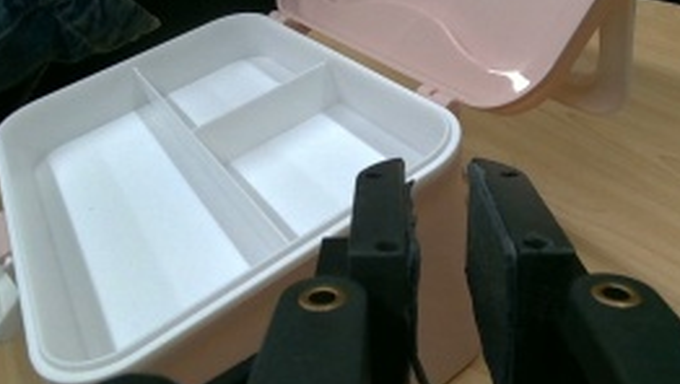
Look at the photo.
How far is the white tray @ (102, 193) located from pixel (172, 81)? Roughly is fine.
I'd say 0.09 m.
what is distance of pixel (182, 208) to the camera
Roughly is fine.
It's roughly 0.26 m from the lens.
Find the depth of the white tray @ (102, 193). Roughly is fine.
About 0.29 m.
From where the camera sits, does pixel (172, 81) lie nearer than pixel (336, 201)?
no
